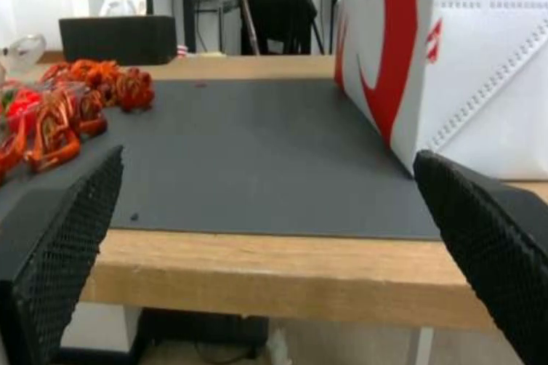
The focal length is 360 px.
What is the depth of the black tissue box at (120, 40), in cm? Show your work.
Real span ≈ 23.9 cm
Opposite edges: (62, 43), (176, 39)
Span in pixels = √((176 - 62)² + (43 - 39)²) = 114 px
Depth = focal length × real span / span in pixels = 360 × 23.9 / 114 = 75.5 cm
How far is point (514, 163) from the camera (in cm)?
25.7
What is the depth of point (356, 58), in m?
0.377
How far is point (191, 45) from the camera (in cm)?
149.6
